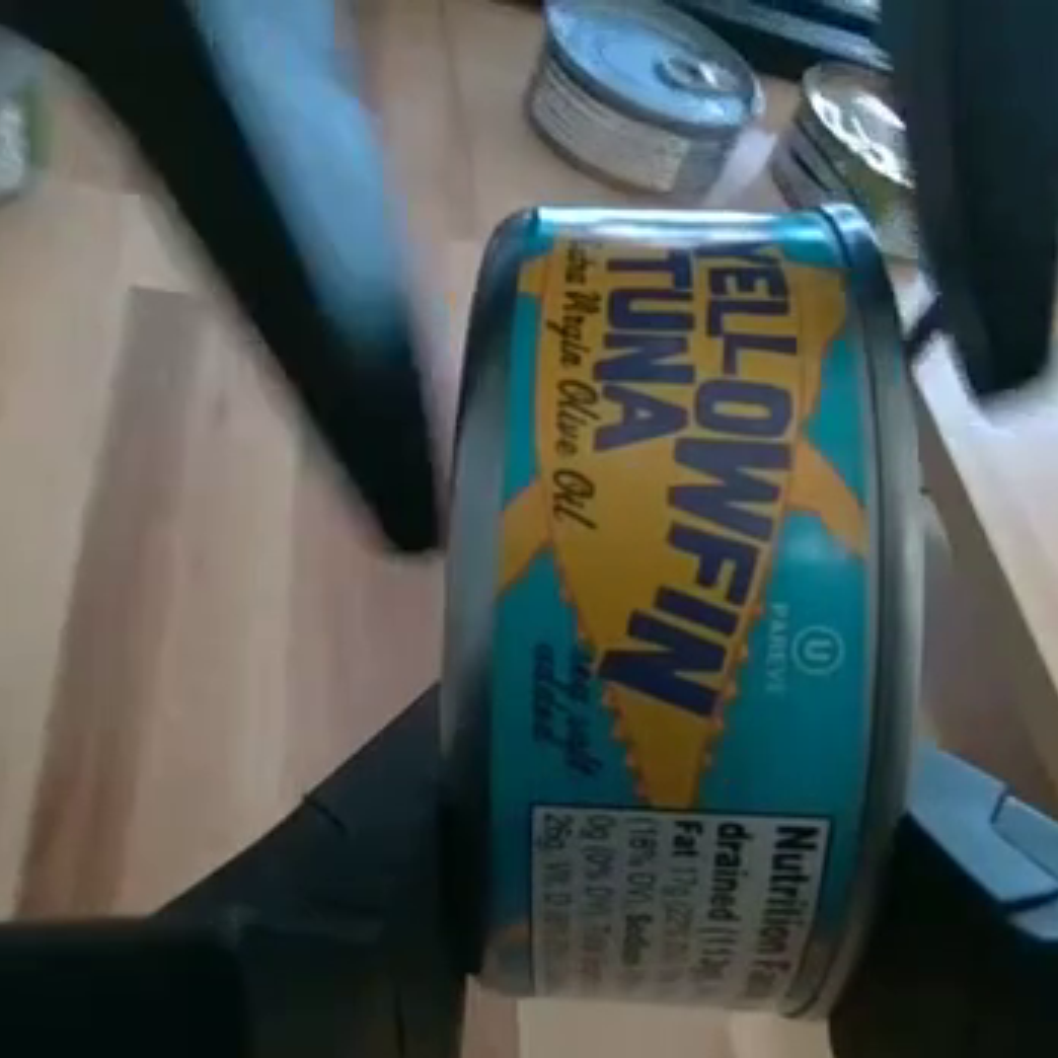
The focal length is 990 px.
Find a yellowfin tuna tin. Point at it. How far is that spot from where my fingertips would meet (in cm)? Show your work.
Where the fingertips would meet: pixel (644, 716), depth ~ 10.9 cm
Yellowfin tuna tin: pixel (688, 594), depth ~ 7.1 cm
Forward = object depth - fingertip depth = 7.1 - 10.9 = -3.8 cm
Right of the fingertips ~ 0.0 cm
Down from the fingertips ~ -1.5 cm
Straight-line distance = sqrt(forward**2 + right**2 + down**2) = sqrt((-3.8)**2 + 0.0**2 + (-1.5)**2) = 4.1 cm
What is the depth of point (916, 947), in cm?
7.0
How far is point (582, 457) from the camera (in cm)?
7.3
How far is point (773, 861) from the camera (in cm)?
7.4
